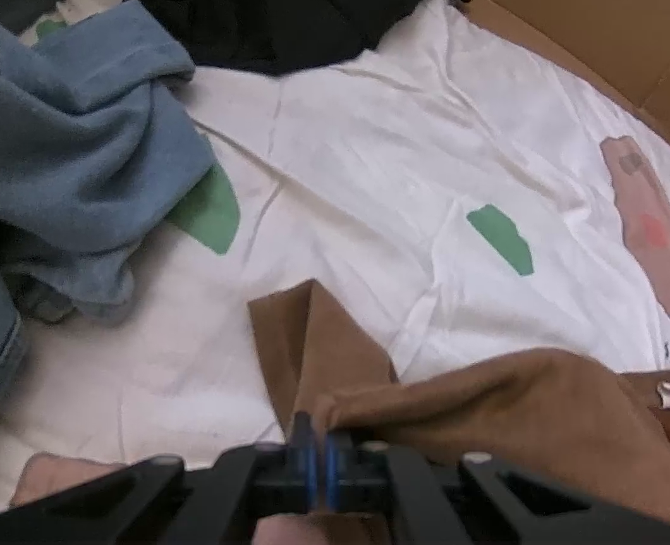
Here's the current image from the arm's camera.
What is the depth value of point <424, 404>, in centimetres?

about 15.4 centimetres

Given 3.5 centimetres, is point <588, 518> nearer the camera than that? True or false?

false

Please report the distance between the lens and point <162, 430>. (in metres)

about 0.205 metres

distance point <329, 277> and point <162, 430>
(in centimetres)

about 11.9 centimetres

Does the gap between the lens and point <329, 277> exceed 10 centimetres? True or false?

true

